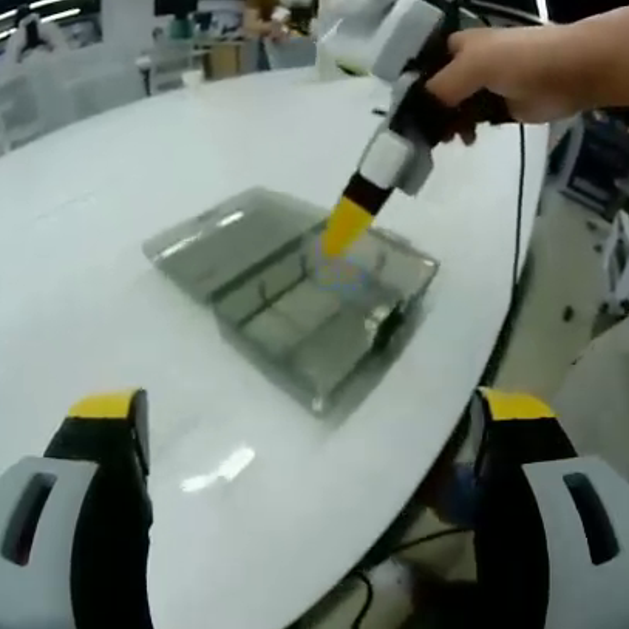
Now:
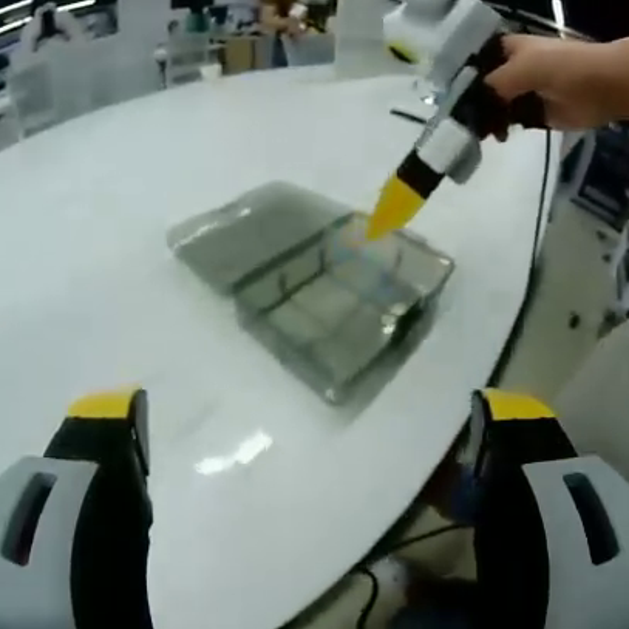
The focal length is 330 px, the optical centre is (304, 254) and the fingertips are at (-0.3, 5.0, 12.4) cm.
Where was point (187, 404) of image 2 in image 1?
[169, 418]
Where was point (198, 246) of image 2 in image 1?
[179, 257]
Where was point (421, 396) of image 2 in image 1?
[408, 401]
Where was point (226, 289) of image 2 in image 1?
[206, 299]
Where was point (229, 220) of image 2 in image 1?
[210, 229]
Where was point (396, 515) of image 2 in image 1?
[387, 522]
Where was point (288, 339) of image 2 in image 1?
[264, 350]
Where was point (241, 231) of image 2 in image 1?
[221, 239]
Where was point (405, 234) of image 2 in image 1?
[387, 236]
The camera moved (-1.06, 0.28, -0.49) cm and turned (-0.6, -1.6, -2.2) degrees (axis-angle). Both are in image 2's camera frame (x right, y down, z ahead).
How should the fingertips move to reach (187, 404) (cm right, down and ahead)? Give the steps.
In image 1: (169, 418)
Lens distortion: too large to triangulate
Depth by eye ≈ 21.4 cm
Right of the camera ≈ -8.6 cm
Down from the camera ≈ 11.0 cm
Offset = (right, down, depth) − fingertips = (-8.6, 11.0, 21.4) − (-0.3, 5.0, 12.4) = (-8.3, 6.0, 9.0) cm
Would closing now pinch that exact spot? no
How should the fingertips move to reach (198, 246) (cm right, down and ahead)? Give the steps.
In image 1: (179, 257)
Lens distortion: small
Without the rotation = (179, 257) rotated by (0.6, 1.6, 2.2) degrees = (189, 249)
Parallax in x = 189 − 198 = -9 px, too small to triangulate
Depth by eye ≈ 32.1 cm
Right of the camera ≈ -10.7 cm
Down from the camera ≈ -0.8 cm
Offset = (right, down, depth) − fingertips = (-10.7, -0.8, 32.1) − (-0.3, 5.0, 12.4) = (-10.4, -5.8, 19.7) cm
Would closing now pinch that exact spot? no
